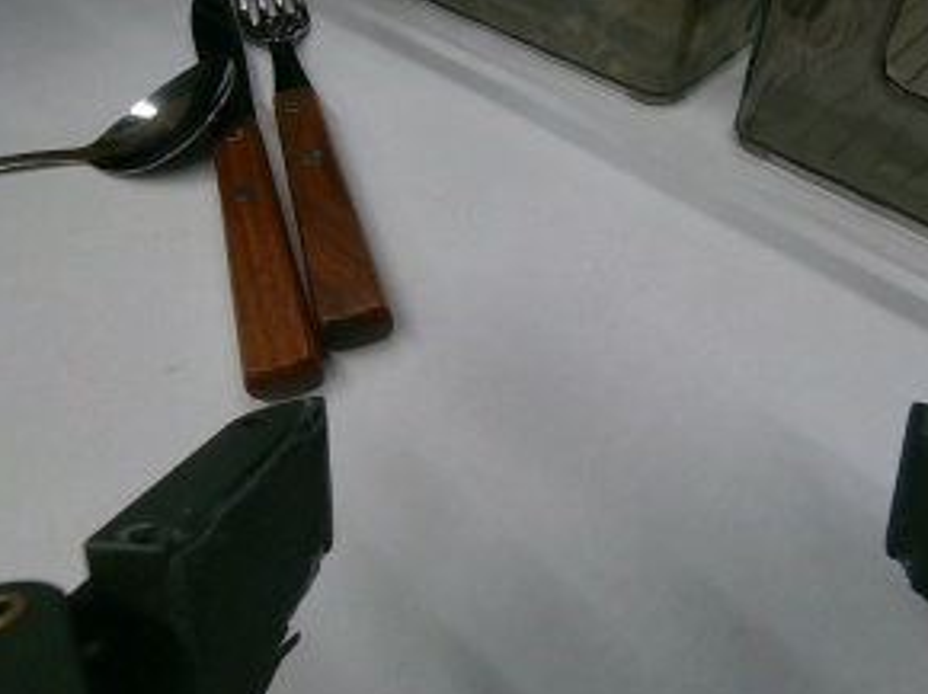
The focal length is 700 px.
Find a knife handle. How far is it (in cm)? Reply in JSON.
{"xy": [280, 340], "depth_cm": 14.6}
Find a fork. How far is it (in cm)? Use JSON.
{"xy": [353, 318], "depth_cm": 15.1}
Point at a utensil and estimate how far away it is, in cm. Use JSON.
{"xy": [152, 132], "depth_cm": 19.0}
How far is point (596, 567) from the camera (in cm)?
12.6
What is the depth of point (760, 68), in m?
0.182
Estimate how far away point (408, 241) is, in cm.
17.9
